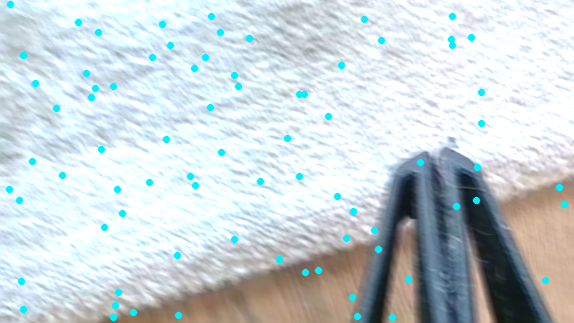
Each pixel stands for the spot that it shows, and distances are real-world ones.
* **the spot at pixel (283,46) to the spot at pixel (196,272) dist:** 15.1 centimetres
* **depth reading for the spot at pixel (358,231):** 35.7 centimetres
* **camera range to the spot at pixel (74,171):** 36.3 centimetres
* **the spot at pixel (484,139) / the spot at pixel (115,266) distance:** 24.6 centimetres
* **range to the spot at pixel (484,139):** 35.5 centimetres
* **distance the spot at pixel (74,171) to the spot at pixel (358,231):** 17.5 centimetres
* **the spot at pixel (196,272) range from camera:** 36.2 centimetres
